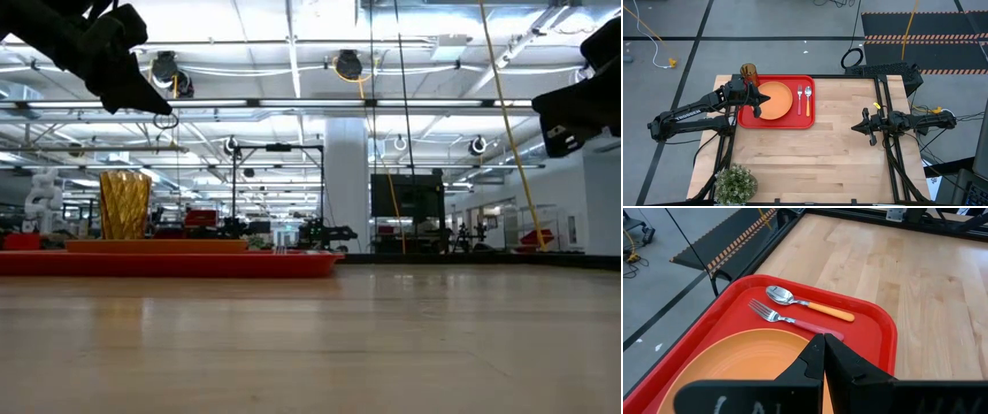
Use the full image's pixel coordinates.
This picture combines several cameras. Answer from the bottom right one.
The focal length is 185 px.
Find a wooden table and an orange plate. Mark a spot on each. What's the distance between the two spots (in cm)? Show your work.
Wooden table: at (920, 288), depth ≈ 43.2 cm
Orange plate: at (746, 363), depth ≈ 29.9 cm
Difference across the image ≈ 39.0 cm
Depth difference = 43.2 − 29.9 = 13.3 cm
Straight-line distance = √(difference across the image² + depth difference²) = √(39.0² + 13.3²) = 41.2 cm
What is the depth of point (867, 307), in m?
0.370
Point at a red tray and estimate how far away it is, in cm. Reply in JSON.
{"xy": [876, 331], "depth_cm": 35.4}
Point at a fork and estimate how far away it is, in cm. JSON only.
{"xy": [788, 320], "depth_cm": 36.1}
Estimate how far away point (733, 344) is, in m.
0.304
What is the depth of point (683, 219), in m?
2.498
